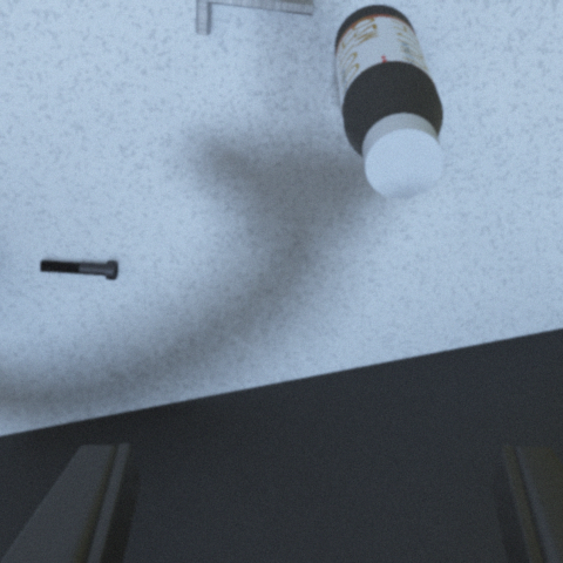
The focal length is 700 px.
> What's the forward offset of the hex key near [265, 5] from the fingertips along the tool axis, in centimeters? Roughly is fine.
27 cm
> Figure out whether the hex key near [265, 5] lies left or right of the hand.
Left
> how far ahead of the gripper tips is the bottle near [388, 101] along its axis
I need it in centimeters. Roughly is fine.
18 cm
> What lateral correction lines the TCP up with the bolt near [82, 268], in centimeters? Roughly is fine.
Left 15 cm
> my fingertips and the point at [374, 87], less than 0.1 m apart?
No
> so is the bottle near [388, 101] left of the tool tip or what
No
